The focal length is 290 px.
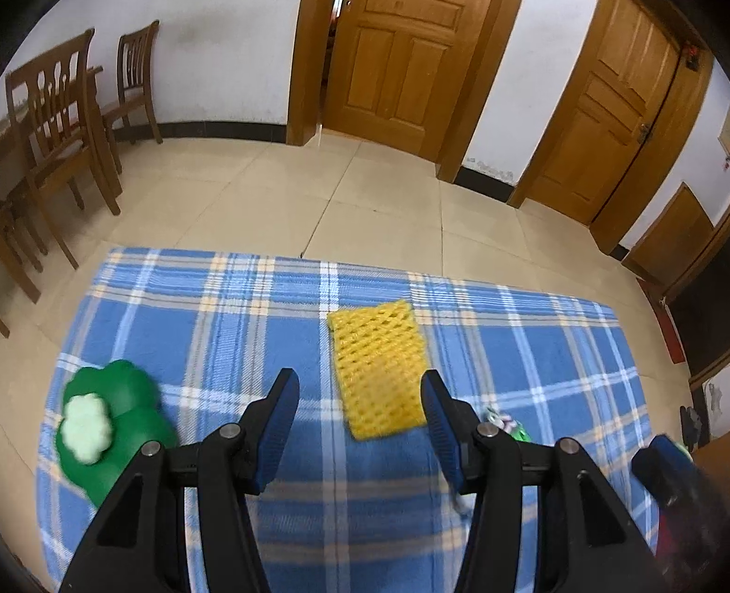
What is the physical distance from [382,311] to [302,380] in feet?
0.213

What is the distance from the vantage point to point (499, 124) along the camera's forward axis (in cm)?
113.8

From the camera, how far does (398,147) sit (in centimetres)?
158.7

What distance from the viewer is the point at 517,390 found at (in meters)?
0.177

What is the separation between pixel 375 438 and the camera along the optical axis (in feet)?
0.479

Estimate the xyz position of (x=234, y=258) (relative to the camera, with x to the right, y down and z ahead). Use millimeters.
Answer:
(-101, -29, 203)

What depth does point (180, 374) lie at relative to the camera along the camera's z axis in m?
0.144

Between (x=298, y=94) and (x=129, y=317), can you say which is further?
(x=298, y=94)

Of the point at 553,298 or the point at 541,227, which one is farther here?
the point at 541,227

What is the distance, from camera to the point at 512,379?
0.182 m

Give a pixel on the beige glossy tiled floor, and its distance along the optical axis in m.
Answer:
[367, 195], 1.246 m

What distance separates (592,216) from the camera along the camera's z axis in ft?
5.217

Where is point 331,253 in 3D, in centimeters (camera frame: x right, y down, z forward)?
(-11.6, -15.0, 99.3)

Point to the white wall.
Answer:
(218,55)

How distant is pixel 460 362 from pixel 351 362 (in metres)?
0.079

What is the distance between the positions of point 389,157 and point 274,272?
60.76 inches

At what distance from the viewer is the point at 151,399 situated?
4.61 inches

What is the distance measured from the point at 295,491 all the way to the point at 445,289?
0.177 m

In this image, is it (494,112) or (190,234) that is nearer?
(190,234)
